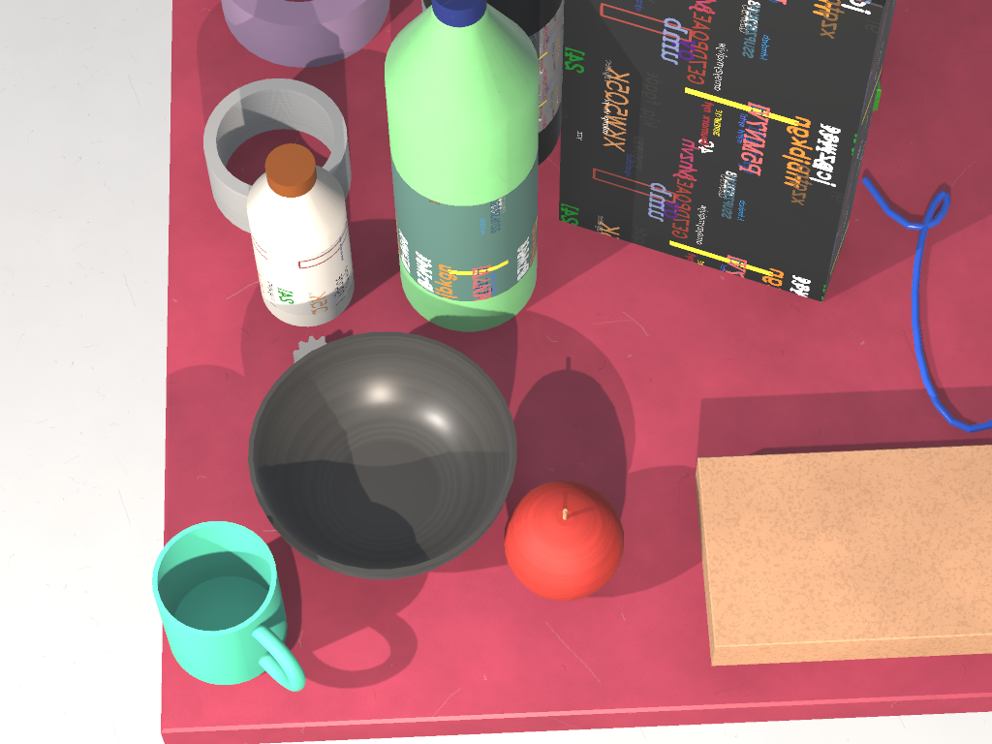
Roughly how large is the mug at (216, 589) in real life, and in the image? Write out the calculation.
Actual span ~ 10.2 cm
Edges: (199, 523), (241, 681)
Span in pixels = sqrt((241 - 199)**2 + (681 - 523)**2) = 163 px
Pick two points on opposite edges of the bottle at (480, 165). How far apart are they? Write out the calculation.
Actual span ~ 8.6 cm
Edges: (391, 165), (538, 165)
Span in pixels = 538 - 391 = 147 px
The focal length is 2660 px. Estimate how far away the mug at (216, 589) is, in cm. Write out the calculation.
Distance from the camera = focal length * actual span / span in pixels = 2660 * 10.2 / 163 = 166.5 cm
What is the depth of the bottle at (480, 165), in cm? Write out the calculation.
Distance from the camera = focal length * actual span / span in pixels = 2660 * 8.6 / 147 = 155.6 cm
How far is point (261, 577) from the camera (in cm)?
159.9
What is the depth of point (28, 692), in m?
2.473
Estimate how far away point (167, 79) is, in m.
2.786
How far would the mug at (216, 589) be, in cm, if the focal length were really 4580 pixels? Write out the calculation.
Distance from the camera = focal length * actual span / span in pixels = 4580 * 10.2 / 163 = 286.6 cm
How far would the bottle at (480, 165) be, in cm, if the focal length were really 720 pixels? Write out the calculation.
Distance from the camera = focal length * actual span / span in pixels = 720 * 8.6 / 147 = 42.1 cm
